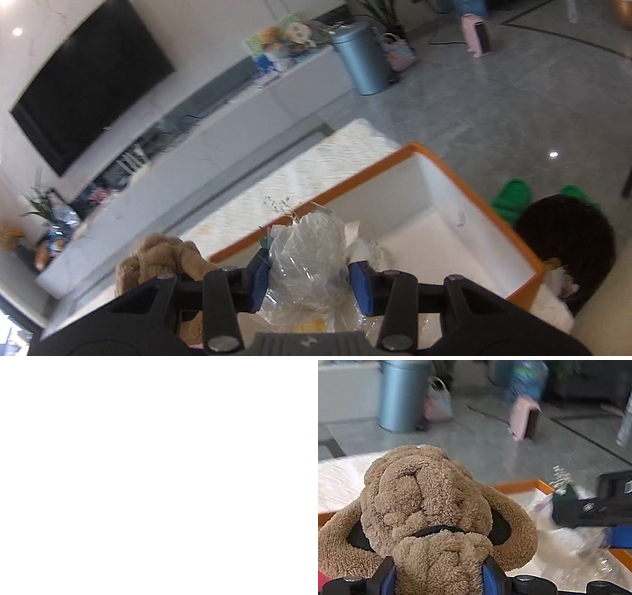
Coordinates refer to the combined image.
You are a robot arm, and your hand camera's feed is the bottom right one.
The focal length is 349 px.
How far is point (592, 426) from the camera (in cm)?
252.1
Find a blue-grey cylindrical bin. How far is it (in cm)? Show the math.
Location: (401, 391)
Endpoints: (379, 391), (426, 394)
Size in pixels = √((426 - 379)² + (394 - 391)²) = 47 px
Physical size ≈ 24.3 cm
Depth = focal length · physical size / size in pixels = 349 · 24.3 / 47 = 180.4 cm
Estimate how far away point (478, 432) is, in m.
1.978
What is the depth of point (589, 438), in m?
2.264
